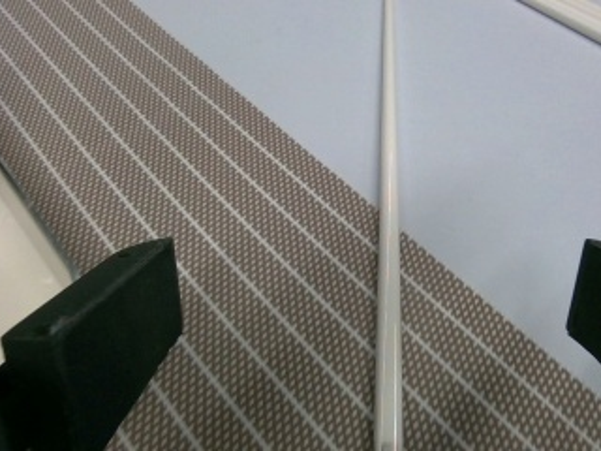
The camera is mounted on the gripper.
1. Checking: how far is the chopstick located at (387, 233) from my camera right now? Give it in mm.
The chopstick located at (387, 233) sits about 138 millimetres away.
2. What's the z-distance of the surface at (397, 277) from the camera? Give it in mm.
About 130 millimetres.
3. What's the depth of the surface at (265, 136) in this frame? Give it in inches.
Somewhere near 6.5 inches.
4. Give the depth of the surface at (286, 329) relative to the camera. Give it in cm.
Approximately 12.4 centimetres.
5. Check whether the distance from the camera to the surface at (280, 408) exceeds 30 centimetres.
no
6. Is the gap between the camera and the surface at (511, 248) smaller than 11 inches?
yes
